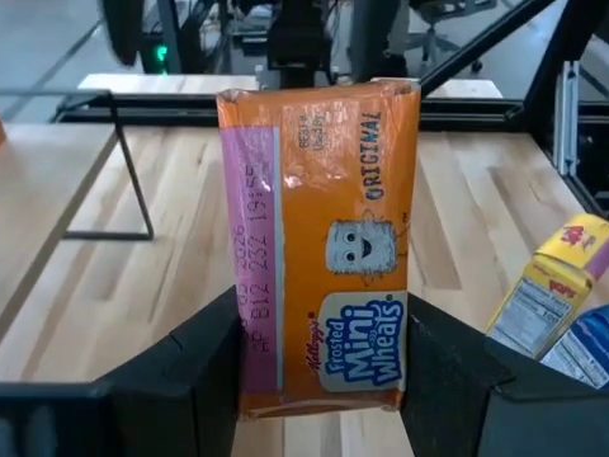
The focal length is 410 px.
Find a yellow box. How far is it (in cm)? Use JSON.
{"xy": [571, 260], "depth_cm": 28.1}
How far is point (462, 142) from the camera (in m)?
0.62
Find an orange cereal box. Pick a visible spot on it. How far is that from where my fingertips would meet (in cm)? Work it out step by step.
Where the fingertips would meet: at (319, 303), depth ≈ 11.0 cm
Orange cereal box: at (320, 144), depth ≈ 7.9 cm
Forward = object depth - fingertip depth = 7.9 - 11.0 = -3.1 cm
Right of the fingertips ≈ -0.3 cm
Down from the fingertips ≈ -3.6 cm
Straight-line distance = sqrt(forward^2 + right^2 + down^2) = sqrt((-3.1)^2 + (-0.3)^2 + (-3.6)^2) = 4.8 cm
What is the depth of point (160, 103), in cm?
68.0
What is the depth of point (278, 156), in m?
0.08
